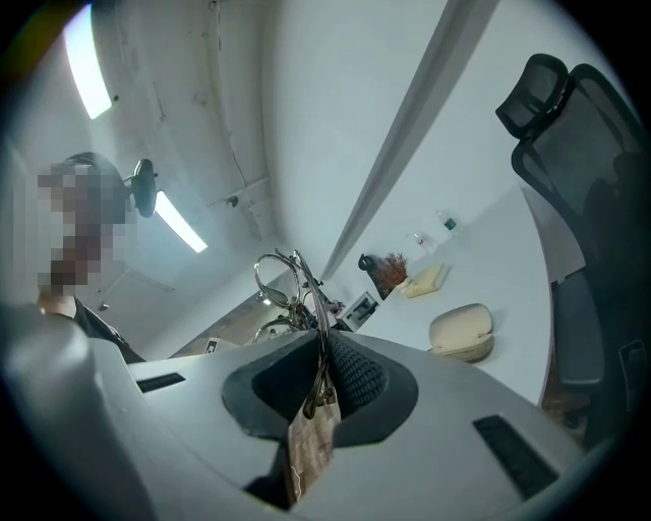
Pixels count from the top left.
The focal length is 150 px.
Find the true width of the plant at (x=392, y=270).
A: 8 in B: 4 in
A
